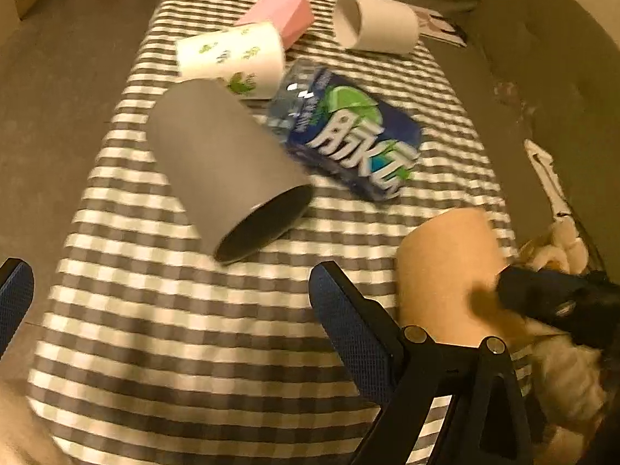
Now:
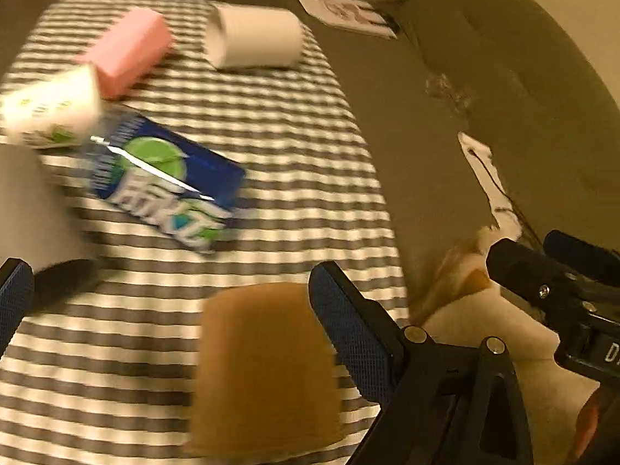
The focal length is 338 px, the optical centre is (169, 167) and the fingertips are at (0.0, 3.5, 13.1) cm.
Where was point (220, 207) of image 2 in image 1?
[414, 148]
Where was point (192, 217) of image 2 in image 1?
[390, 158]
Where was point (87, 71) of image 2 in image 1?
[270, 25]
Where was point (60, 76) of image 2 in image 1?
[235, 30]
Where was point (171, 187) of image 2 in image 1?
[373, 128]
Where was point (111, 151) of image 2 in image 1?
[315, 94]
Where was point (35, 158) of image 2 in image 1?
[233, 99]
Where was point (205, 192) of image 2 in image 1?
[399, 135]
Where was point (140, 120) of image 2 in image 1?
[329, 72]
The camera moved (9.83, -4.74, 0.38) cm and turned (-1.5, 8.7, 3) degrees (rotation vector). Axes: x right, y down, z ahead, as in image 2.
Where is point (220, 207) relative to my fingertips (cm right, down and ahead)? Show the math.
Same point in image 1: (414, 148)
Lens distortion: too large to triangulate
Depth by eye ≈ 19.4 cm
Right of the camera = (x - centre x) × depth / focal length = (220 - 169) × 19.4 / 338 = 2.9 cm
Down from the camera = (y - centre y) × depth / focal length = (207 - 167) × 19.4 / 338 = 2.3 cm
Offset = (right, down, depth) - fingertips = (2.9, 2.3, 19.4) - (0.0, 3.5, 13.1) = (2.9, -1.2, 6.3) cm
Between the fingers? no
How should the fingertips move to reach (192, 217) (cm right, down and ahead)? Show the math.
Same point in image 1: (390, 158)
Lens distortion: too large to triangulate
Depth by eye ≈ 20.0 cm
Right of the camera = (x - centre x) × depth / focal length = (192 - 169) × 20.0 / 338 = 1.4 cm
Down from the camera = (y - centre y) × depth / focal length = (217 - 167) × 20.0 / 338 = 3.0 cm
Offset = (right, down, depth) - fingertips = (1.4, 3.0, 20.0) - (0.0, 3.5, 13.1) = (1.4, -0.5, 6.9) cm
Between the fingers? no
